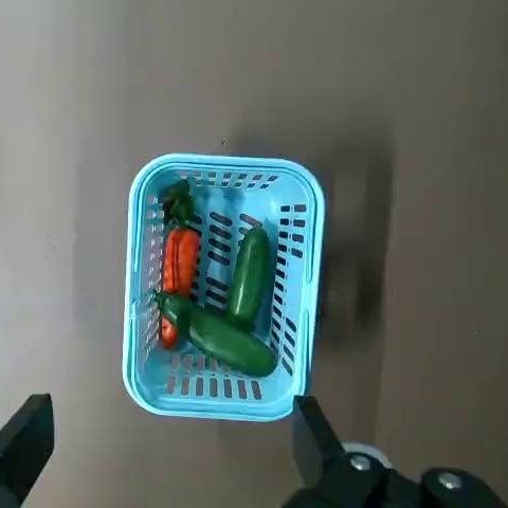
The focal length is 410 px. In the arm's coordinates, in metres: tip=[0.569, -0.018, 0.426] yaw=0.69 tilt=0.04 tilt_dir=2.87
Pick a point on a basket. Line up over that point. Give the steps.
Basket: pixel (240, 193)
Where the gripper would land: (201, 270)
Gap right in the image ~ 0.054 m
Gap up in the image ~ 0.107 m
Image right, in the arm's axes = (cos(yaw), sin(yaw)) = (cos(0.69), sin(0.69)) = (0.771, 0.637)
Image up, in the arm's axes = (-sin(yaw), cos(yaw)) = (-0.637, 0.771)
Move = gap right * image right + gap up * image up = 0.054 * (0.771, 0.637) + 0.107 * (-0.637, 0.771) = (-0.027, 0.117) m
Goal = tip + move = (0.569, -0.018) + (-0.027, 0.117) = (0.542, 0.099) m
Distance to move = sqrt((-0.027)**2 + 0.117**2) = 0.120 m
Already lined up (within 0.02 m)? 0.120 >= 0.02, so no
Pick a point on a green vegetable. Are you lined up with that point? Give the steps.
Green vegetable: pixel (235, 348)
Where the gripper would land: (201, 270)
Gap right in the image ~ 0.043 m
Gap up in the image ~ -0.089 m
Image right, in the arm's axes = (cos(yaw), sin(yaw)) = (cos(0.69), sin(0.69)) = (0.771, 0.637)
Image up, in the arm's axes = (-sin(yaw), cos(yaw)) = (-0.637, 0.771)
Move = gap right * image right + gap up * image up = 0.043 * (0.771, 0.637) + (-0.089) * (-0.637, 0.771) = (0.090, -0.041) m
Goal = tip + move = (0.569, -0.018) + (0.090, -0.041) = (0.659, -0.059) m
Distance to move = sqrt(0.090**2 + (-0.041)**2) = 0.099 m
Lined up (within 0.02 m)? 0.099 >= 0.02, so no
